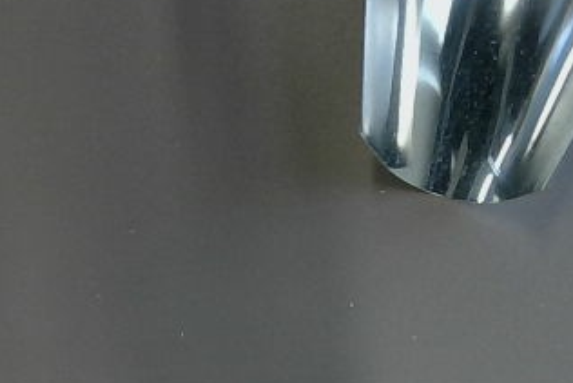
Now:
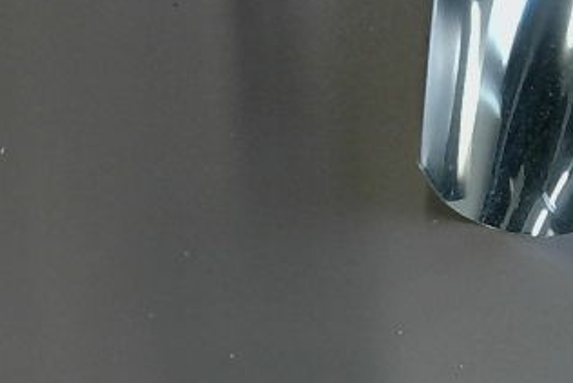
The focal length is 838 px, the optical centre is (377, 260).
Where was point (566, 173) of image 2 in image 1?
[510, 137]
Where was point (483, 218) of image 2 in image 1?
[429, 186]
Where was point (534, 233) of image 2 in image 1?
[479, 199]
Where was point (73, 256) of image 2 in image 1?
[17, 239]
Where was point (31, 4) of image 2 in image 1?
out of view
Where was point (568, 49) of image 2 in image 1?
[508, 11]
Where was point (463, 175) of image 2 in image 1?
[406, 142]
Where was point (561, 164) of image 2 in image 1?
[505, 128]
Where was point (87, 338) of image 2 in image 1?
[35, 321]
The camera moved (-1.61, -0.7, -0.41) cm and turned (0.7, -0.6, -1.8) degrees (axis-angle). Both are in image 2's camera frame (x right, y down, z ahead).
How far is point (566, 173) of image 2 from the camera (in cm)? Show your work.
Same point in image 1: (510, 137)
Lens distortion: small
With the camera's turn undone = (510, 137) rotated by (-0.7, 0.6, 1.8) degrees = (522, 152)
Disparity in x = 522 − 566 = -44 px
Pixels from centre = 522 − 377 = 145 px
Depth = (focal length × move right − pixels from centre × move ahead) ÷ disparity = (838 × (-1.61) − 145 × (-0.41)) ÷ (-44) = (-1349.18 − (-59.45)) ÷ (-44) = -1289.73 ÷ (-44) = 29.3 cm
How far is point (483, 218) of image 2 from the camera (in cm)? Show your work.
Same point in image 1: (429, 186)
Lens distortion: small
With the camera's turn undone = (429, 186) rotated by (-0.7, 0.6, 1.8) degrees = (440, 198)
Disparity in x = 440 − 483 = -43 px
Pixels from centre = 440 − 377 = 63 px
Depth = (focal length × move right − pixels from centre × move ahead) ÷ disparity = (838 × (-1.61) − 63 × (-0.41)) ÷ (-43) = (-1349.18 − (-25.83)) ÷ (-43) = -1323.35 ÷ (-43) = 30.8 cm
